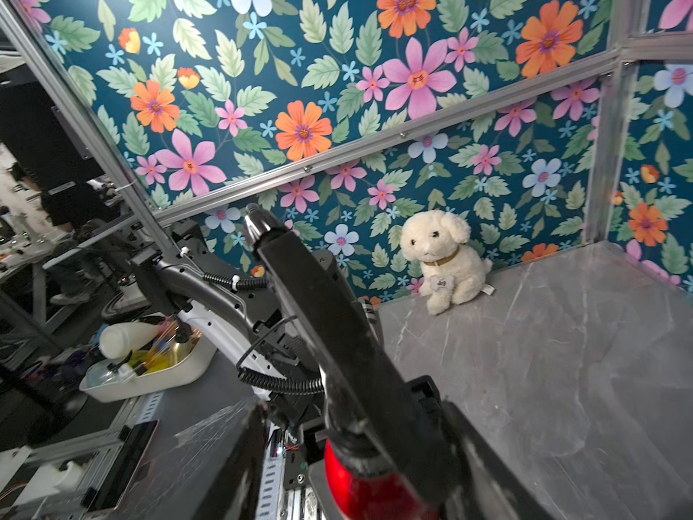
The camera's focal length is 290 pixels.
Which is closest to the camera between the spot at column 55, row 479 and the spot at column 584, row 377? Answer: the spot at column 584, row 377
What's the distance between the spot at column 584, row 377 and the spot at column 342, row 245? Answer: around 52.7cm
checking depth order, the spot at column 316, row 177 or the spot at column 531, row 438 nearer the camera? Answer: the spot at column 531, row 438
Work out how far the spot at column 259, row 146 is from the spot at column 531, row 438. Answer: around 69.4cm
